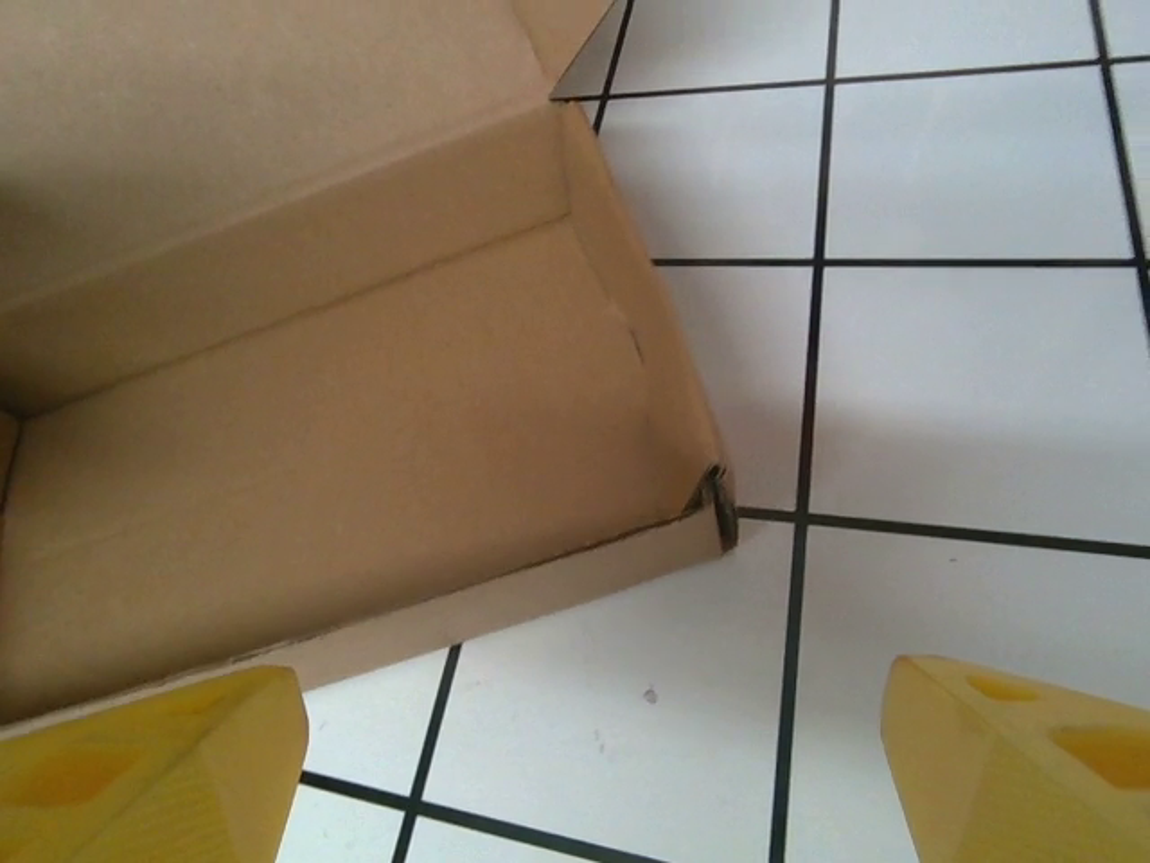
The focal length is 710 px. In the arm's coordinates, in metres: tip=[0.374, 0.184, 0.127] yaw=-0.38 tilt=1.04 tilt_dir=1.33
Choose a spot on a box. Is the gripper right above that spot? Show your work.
Box: at (349, 382)
Going straight down, the gripper lands at: (687, 793)
Error right in the picture ≈ -0.119 m
Error up in the picture ≈ 0.150 m
Picture right, in the arm's axes = (cos(yaw), sin(yaw)) = (cos(-0.38), sin(-0.38)) = (0.929, -0.371)
Picture up, in the arm's axes = (-sin(yaw), cos(yaw)) = (0.371, 0.929)
Move = error right × picture right + error up × picture up = -0.119 × (0.929, -0.371) + 0.150 × (0.371, 0.929) = (-0.055, 0.183) m
New position = tip + move = (0.374, 0.184) + (-0.055, 0.183) = (0.319, 0.367) m
Distance to move = √((-0.055)² + 0.183²) = 0.191 m
Lined up (within 0.02 m)? 0.191 ≥ 0.02, so no
